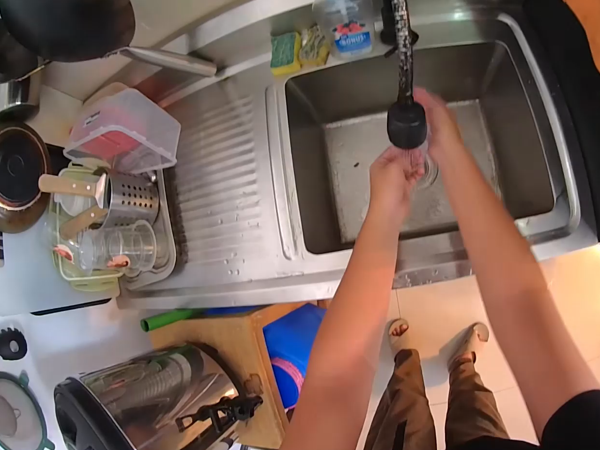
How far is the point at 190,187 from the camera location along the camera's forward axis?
0.56m

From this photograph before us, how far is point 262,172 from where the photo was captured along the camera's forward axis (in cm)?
49.2

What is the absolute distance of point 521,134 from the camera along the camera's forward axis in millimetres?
394

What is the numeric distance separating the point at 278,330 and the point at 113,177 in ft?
1.56

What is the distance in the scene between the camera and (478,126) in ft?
1.89

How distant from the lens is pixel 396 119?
305 millimetres

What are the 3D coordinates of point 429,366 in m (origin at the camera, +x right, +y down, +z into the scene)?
(0.496, 0.581, 1.024)

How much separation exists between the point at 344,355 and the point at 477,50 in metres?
0.58

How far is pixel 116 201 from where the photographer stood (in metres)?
0.46

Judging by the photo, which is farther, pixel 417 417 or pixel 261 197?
pixel 417 417

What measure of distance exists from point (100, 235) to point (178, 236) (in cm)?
16.8

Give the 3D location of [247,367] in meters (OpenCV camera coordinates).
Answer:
(-0.109, 0.266, 0.515)

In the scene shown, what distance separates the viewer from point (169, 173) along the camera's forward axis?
0.59 meters

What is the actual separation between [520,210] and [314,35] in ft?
1.66

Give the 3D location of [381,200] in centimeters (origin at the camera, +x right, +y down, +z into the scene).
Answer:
(9.8, -3.0, 34.9)

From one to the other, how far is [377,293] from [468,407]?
1.903 feet

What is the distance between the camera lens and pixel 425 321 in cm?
119.8

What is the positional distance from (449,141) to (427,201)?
1.057ft

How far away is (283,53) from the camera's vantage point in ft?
1.50
